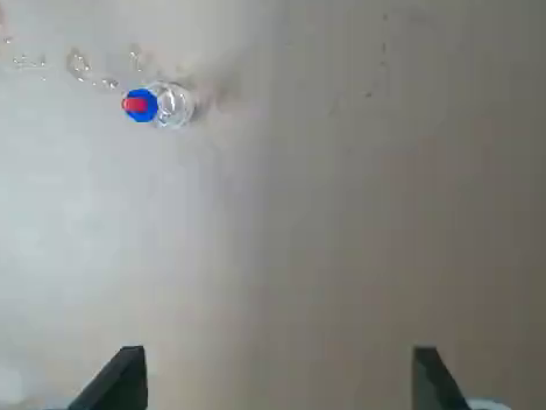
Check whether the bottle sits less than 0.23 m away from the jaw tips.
No
